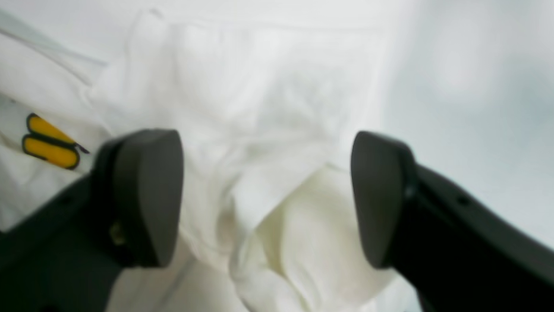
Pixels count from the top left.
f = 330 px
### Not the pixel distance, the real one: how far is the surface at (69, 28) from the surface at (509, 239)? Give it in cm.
approx. 34cm

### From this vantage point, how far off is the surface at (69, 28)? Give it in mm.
approx. 279mm

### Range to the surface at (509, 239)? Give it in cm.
approx. 6cm

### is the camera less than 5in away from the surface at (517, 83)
no

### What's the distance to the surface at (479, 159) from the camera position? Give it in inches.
approx. 8in

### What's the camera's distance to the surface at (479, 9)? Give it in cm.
approx. 21cm

